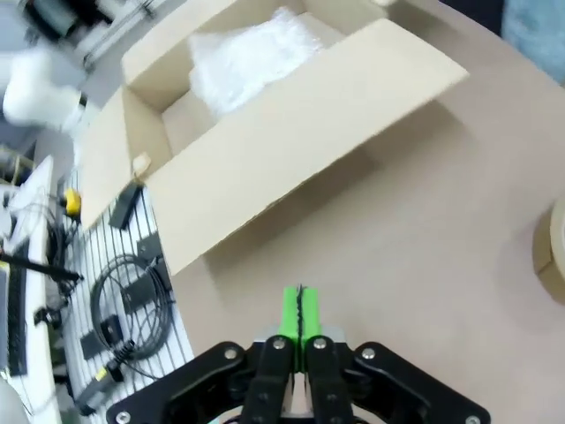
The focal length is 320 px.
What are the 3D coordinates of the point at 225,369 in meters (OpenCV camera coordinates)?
(-0.018, 0.049, 0.093)

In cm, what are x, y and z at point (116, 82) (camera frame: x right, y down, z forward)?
(-162.0, -133.7, 258.8)

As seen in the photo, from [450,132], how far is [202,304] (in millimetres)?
362

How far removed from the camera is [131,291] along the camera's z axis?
59.1 centimetres

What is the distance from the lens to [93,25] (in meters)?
2.82

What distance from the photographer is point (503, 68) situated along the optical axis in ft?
1.05

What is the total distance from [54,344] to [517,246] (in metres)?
0.98

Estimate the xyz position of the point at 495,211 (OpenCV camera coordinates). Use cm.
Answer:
(22.3, -0.8, 27.7)

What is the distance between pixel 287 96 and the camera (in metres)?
0.30

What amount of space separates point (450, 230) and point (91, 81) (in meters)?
3.94

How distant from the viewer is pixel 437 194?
0.31m

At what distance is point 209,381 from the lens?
90mm

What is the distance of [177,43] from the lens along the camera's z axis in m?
0.45

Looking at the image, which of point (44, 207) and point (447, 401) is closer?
point (447, 401)

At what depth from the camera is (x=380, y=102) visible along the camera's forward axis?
253mm

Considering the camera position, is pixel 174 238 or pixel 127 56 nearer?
pixel 174 238

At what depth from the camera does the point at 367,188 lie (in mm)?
342

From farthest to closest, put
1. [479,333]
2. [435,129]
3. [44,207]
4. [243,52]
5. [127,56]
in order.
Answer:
[44,207], [127,56], [243,52], [435,129], [479,333]

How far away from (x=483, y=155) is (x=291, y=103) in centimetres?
22.1

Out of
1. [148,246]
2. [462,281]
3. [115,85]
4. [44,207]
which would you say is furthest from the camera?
[115,85]

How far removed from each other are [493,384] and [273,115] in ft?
1.11

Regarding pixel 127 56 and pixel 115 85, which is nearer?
pixel 127 56

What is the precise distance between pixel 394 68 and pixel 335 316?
0.25 meters
